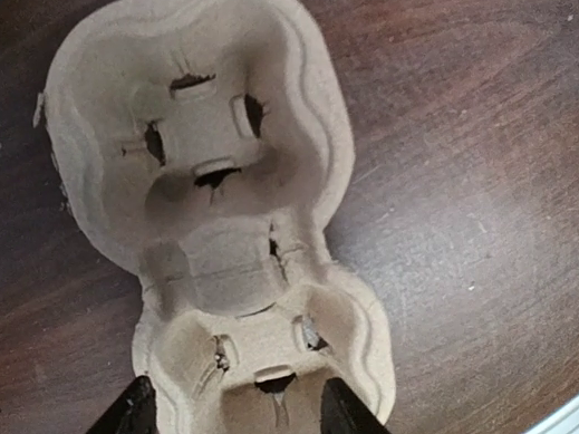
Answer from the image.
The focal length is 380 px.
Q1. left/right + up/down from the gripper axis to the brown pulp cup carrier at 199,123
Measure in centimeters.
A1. Move 1.9 cm left and 5.0 cm up.

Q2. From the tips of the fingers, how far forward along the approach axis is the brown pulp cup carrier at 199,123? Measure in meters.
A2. 0.104 m in the pointing direction.

